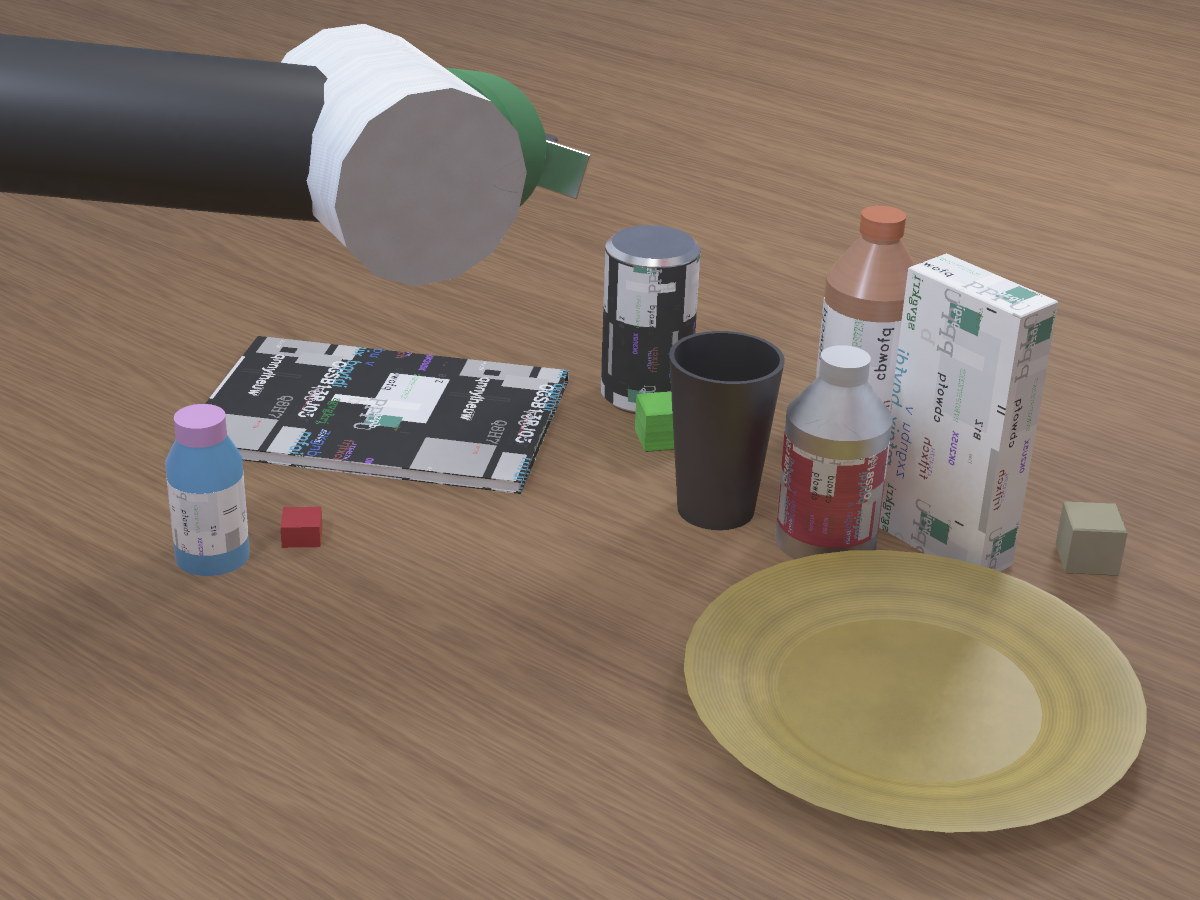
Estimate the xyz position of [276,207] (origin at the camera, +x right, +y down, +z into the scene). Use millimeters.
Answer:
(-128, -96, 716)

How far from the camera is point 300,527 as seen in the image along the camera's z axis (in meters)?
1.127

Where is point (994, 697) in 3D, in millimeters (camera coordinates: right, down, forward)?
(221, 139, 1017)

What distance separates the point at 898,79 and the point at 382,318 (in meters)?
0.789

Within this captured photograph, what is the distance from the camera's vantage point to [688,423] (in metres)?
1.129

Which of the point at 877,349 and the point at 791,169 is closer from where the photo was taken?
the point at 877,349

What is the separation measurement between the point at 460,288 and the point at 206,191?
2.507ft

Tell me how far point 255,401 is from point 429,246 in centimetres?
59.4

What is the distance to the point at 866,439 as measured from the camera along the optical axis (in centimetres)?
108.9

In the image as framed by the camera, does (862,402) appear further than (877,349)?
No

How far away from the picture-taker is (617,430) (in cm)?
127.5

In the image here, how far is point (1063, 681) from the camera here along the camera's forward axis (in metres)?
1.023

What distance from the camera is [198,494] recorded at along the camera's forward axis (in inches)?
42.33

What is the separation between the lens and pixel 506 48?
6.594 feet

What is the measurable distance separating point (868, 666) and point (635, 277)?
34.0 cm

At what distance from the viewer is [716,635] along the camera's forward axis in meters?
1.041

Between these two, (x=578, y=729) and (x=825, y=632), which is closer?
(x=578, y=729)
